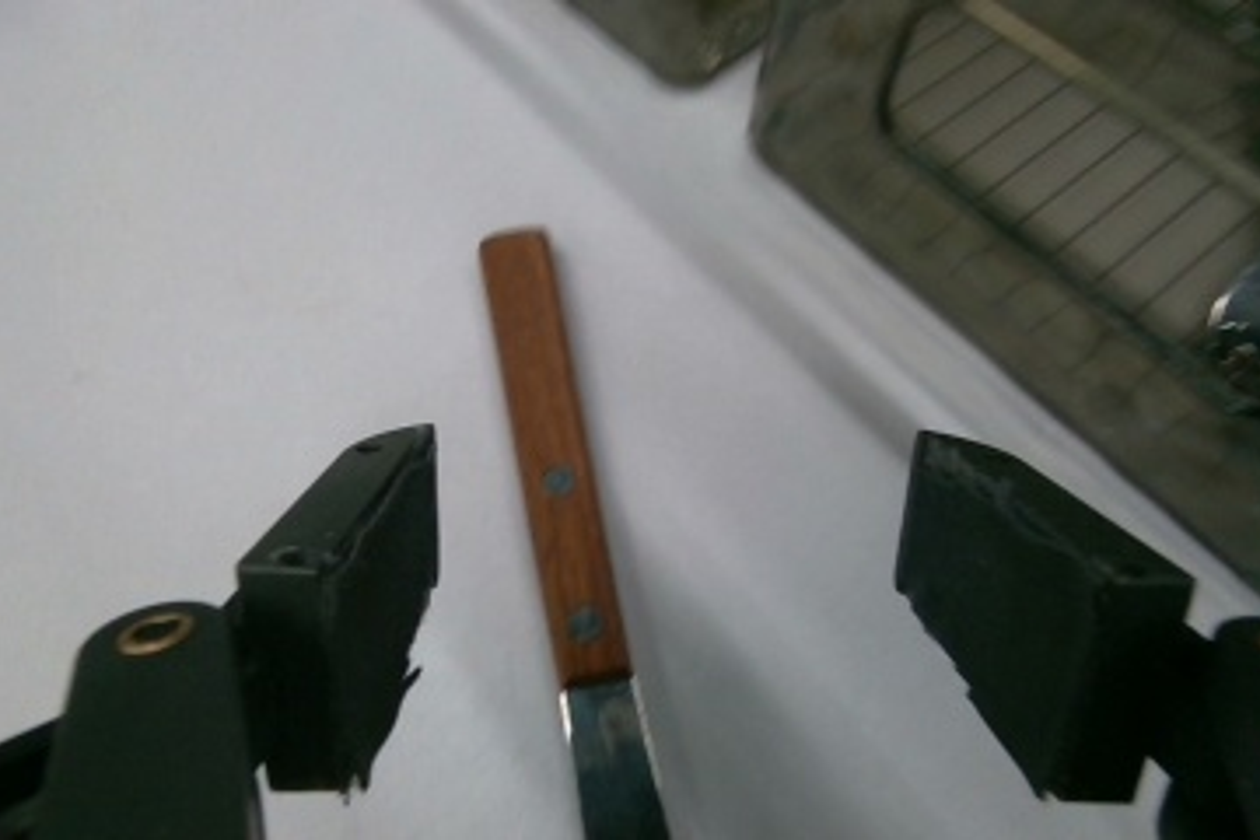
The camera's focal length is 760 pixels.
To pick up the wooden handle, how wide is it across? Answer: around 13 millimeters
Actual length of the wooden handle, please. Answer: around 95 millimeters
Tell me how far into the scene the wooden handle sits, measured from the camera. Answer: around 146 millimeters
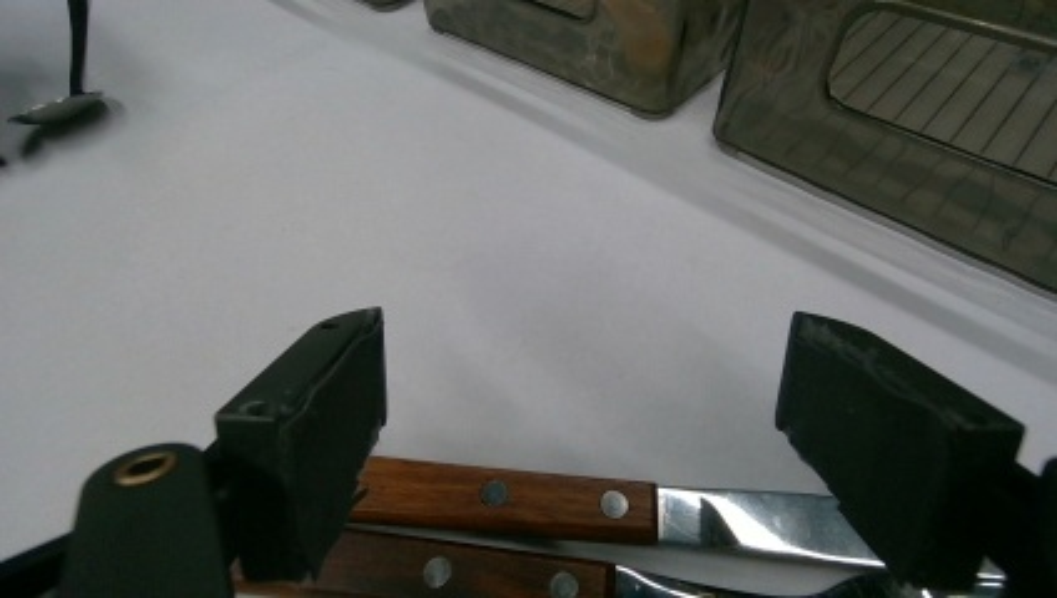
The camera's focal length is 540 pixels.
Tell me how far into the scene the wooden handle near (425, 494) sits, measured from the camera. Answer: around 122 millimeters
